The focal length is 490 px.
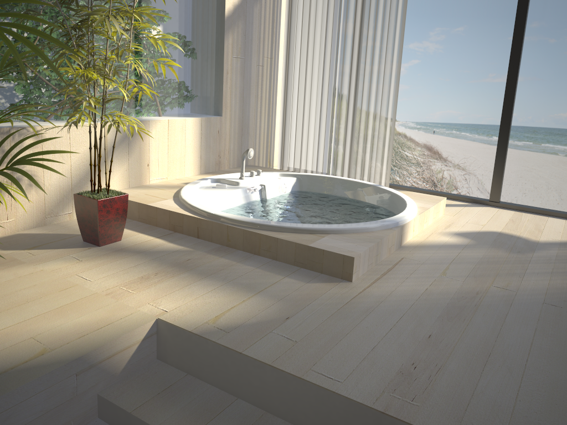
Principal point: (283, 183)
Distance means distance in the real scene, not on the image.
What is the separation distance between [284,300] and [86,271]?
944 millimetres

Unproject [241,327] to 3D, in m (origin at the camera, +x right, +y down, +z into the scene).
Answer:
(-0.16, 0.54, 1.84)

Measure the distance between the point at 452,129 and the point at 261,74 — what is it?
33.8 feet

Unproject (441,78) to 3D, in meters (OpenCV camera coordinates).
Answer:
(4.31, -2.85, 13.40)

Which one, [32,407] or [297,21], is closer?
[32,407]

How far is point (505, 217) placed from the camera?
3.66 metres

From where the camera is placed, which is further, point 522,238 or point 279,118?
point 279,118

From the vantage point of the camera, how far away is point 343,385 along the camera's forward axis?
5.00 ft

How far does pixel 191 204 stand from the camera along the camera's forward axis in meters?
2.95

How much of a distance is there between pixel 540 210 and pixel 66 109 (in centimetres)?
348

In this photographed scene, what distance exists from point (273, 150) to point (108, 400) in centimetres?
346

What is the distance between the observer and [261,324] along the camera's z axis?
73.9 inches

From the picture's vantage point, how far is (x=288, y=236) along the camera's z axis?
8.35 ft

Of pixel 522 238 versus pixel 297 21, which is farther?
pixel 297 21

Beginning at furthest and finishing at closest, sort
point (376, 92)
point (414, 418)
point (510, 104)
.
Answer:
point (376, 92) > point (510, 104) > point (414, 418)

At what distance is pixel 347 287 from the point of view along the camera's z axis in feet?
7.40

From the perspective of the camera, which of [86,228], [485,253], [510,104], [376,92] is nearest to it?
[86,228]

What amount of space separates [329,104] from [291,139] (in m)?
0.53

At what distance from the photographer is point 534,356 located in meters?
1.75

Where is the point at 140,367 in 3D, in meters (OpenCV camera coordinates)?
(-0.54, 0.69, 1.84)

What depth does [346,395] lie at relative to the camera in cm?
147

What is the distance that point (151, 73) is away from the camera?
3491mm

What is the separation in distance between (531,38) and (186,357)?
13.4 meters
